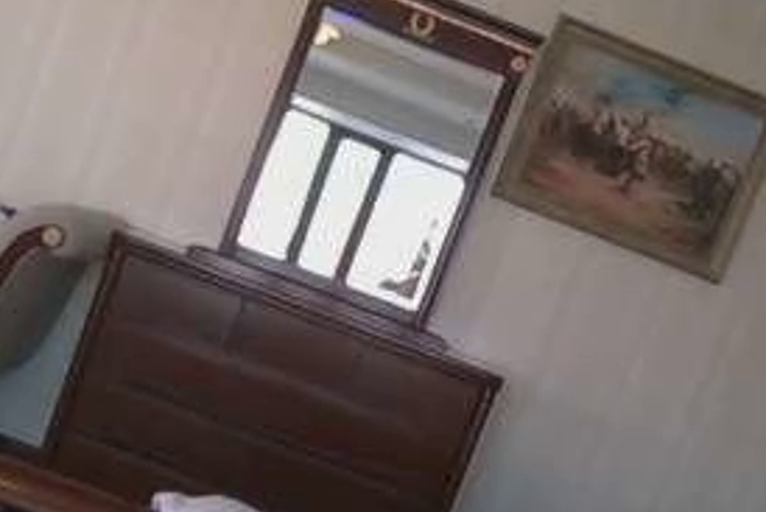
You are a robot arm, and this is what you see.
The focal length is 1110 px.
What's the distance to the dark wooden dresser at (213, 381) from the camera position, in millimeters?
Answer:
roughly 3112 mm
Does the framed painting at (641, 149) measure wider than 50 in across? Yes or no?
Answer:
no
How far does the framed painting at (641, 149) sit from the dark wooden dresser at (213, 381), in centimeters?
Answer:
roughly 156.0 cm
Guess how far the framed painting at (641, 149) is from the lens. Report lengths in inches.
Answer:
roughly 139.3 in
